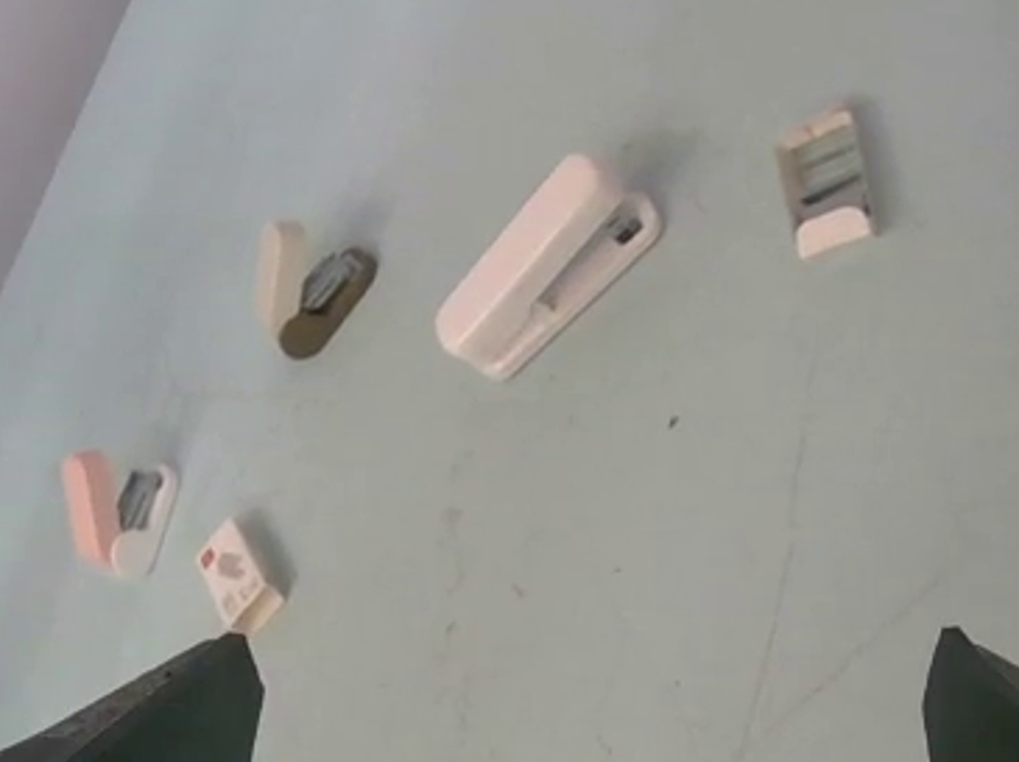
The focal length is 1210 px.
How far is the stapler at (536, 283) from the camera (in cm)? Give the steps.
Physical size ~ 10.0 cm
Opposite edges: (468, 361), (623, 185)
Size in pixels = sqrt((623 - 468)**2 + (361 - 185)**2) = 235 px
Distance from the camera = focal length * physical size / size in pixels = 1210 * 10.0 / 235 = 51.5 cm
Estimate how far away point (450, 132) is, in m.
0.629
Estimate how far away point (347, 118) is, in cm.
68.4
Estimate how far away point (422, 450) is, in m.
0.563
